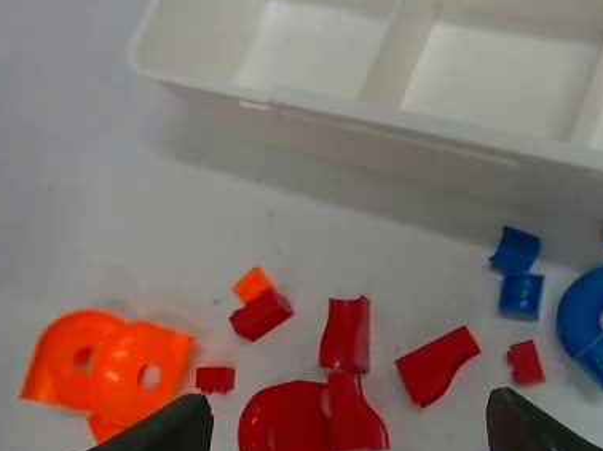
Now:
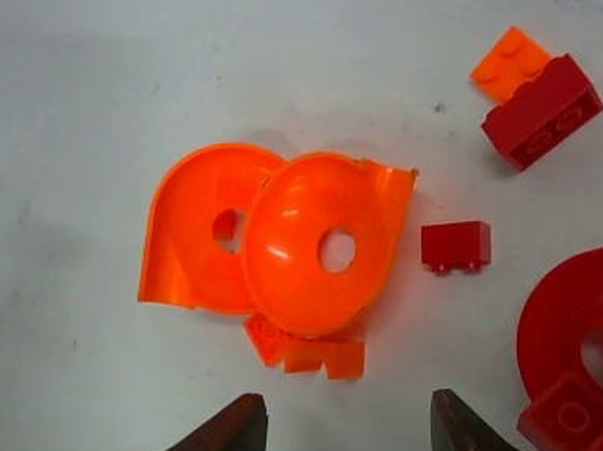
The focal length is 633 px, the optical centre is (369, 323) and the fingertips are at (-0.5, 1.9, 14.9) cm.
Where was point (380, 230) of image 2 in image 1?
[172, 368]
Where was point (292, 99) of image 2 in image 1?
[135, 284]
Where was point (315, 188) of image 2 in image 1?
[139, 341]
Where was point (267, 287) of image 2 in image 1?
[104, 395]
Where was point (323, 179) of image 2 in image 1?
[144, 336]
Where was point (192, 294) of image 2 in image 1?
[55, 396]
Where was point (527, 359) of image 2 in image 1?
[242, 439]
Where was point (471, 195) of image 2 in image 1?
[226, 351]
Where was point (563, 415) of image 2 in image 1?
out of view
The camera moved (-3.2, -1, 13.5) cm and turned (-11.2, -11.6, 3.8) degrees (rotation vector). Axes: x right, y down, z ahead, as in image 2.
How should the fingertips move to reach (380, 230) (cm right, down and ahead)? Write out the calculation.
Same point in image 1: (172, 368)
Lens distortion: small
Without the rotation = (172, 368) rotated by (11.2, 11.6, -3.8) degrees = (305, 253)
Disparity in x = 305 - 380 = -75 px
Pixels from centre = 305 - 369 = -64 px
Depth = (focal length × move right - pixels from centre × move ahead) / disparity = (633 × (-3.2) - (-64) × 13.5) / (-75) = (-2025.6 - (-864)) / (-75) = -1161.6 / (-75) = 15.5 cm
Right of the camera = (x - centre x) × depth / focal length = (380 - 369) × 15.5 / 633 = 0.3 cm
Down from the camera = (y - centre y) × depth / focal length = (230 - 323) × 15.5 / 633 = -2.3 cm
Offset = (right, down, depth) - fingertips = (0.3, -2.3, 15.5) - (-0.5, 1.9, 14.9) = (0.8, -4.2, 0.6) cm
Between the fingers? no
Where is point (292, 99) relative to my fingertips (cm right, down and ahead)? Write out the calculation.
Same point in image 1: (135, 284)
Lens distortion: small
Without the rotation = (135, 284) rotated by (11.2, 11.6, -3.8) degrees = (262, 173)
Disparity in y = 173 - 99 = 74 px
Pixels from centre = 173 - 323 = -150 px
Depth = (focal length × move down - pixels from centre × move ahead) / disparity = (633 × (-1) - (-150) × 13.5) / 74 = (-633 - (-2025)) / 74 = 1392 / 74 = 18.8 cm
Right of the camera = (x - centre x) × depth / focal length = (292 - 369) × 18.8 / 633 = -2.3 cm
Down from the camera = (y - centre y) × depth / focal length = (99 - 323) × 18.8 / 633 = -6.7 cm
Offset = (right, down, depth) - fingertips = (-2.3, -6.7, 18.8) - (-0.5, 1.9, 14.9) = (-1.8, -8.6, 3.9) cm
Between the fingers? no
